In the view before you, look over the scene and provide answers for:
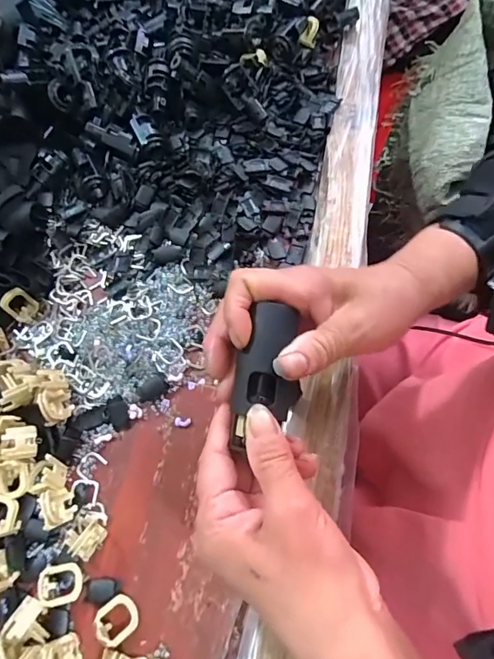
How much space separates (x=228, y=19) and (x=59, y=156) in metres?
0.23

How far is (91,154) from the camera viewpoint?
0.37m

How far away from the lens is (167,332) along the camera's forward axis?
329 mm

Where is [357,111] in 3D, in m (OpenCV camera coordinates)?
(0.106, -0.210, 0.403)

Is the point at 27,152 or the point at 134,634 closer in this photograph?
the point at 134,634

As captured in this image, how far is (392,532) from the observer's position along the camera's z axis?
0.33 m

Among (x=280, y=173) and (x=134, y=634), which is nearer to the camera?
(x=134, y=634)

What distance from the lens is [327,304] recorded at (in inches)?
9.11

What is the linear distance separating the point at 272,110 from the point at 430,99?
159mm

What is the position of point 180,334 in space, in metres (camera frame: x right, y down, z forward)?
(-0.052, 0.004, 0.330)

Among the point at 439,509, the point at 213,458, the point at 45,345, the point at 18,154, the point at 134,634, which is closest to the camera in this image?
the point at 213,458

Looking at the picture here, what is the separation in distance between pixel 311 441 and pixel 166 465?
103mm

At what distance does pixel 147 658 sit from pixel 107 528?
0.248ft

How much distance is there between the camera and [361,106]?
1.335ft

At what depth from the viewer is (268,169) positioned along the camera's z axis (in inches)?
14.72

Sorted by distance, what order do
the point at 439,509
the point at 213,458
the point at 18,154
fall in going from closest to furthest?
the point at 213,458 → the point at 439,509 → the point at 18,154

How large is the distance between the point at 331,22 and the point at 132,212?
11.98 inches

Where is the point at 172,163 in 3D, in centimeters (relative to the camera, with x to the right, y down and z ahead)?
(-6.7, -14.8, 36.7)

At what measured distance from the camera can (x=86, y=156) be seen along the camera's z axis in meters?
0.36

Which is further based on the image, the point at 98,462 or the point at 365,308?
the point at 98,462

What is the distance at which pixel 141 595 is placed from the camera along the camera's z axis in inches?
10.80

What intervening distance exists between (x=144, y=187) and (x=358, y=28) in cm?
30.2

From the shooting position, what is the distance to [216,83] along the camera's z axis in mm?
375
